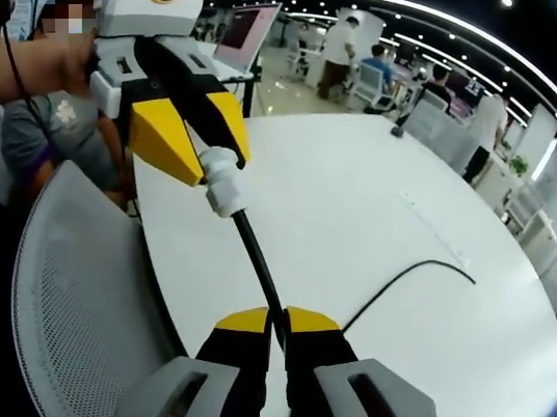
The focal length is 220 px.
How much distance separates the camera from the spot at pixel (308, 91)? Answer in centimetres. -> 358.0
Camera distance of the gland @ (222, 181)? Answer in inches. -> 3.8
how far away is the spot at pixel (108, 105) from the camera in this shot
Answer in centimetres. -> 8.1
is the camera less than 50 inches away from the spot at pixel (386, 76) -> no
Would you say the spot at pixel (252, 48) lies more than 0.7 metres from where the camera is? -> no
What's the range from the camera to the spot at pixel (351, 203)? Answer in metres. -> 0.467
